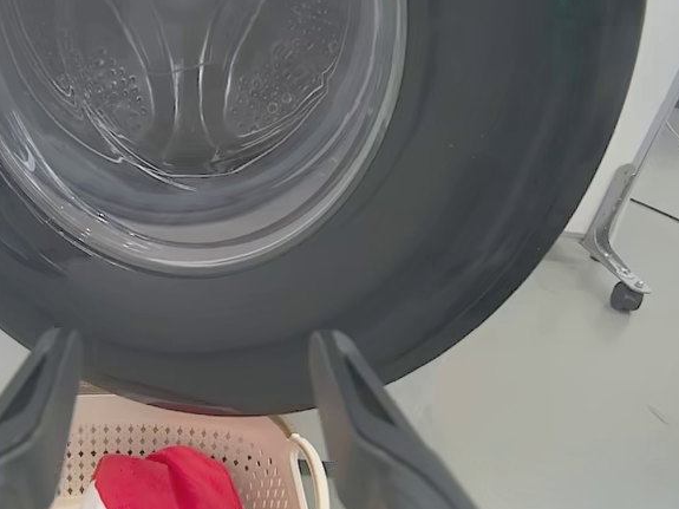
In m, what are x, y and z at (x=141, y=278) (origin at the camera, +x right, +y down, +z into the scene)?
(-0.141, 0.018, 0.404)

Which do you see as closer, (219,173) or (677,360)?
(219,173)

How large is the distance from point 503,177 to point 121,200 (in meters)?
0.289

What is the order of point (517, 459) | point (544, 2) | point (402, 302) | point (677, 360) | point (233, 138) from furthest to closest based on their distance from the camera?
point (677, 360) → point (517, 459) → point (233, 138) → point (402, 302) → point (544, 2)

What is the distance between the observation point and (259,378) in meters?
0.373

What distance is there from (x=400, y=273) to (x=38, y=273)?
0.265 m

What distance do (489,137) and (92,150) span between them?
0.991 feet

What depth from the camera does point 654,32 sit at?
102.8 centimetres

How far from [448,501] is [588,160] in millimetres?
228

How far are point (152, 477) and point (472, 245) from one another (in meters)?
0.311

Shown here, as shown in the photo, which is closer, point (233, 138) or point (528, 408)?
point (233, 138)

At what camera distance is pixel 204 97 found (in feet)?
1.462

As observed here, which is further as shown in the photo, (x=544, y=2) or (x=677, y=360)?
(x=677, y=360)

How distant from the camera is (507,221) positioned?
0.296 m

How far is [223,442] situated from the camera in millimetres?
540

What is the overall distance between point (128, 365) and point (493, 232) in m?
0.250

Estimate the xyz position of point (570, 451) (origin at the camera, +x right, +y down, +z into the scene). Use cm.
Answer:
(27.6, 24.2, 79.1)

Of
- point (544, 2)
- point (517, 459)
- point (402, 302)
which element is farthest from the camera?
point (517, 459)

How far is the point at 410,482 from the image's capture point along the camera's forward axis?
0.257 feet

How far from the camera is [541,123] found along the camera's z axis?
0.272 meters

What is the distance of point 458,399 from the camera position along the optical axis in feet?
2.709

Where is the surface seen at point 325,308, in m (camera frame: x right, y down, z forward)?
(-0.009, 0.033, 0.357)

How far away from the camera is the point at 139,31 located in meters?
0.414
